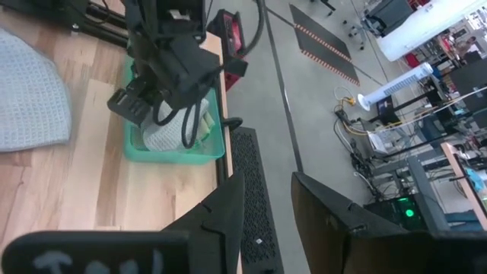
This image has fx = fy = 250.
### Right or left: which way to slide the gripper toward the cloth at (34,93)?
left

### how far is the cloth at (34,93) in front of gripper along the direction its pointing
[m]
0.27 metres

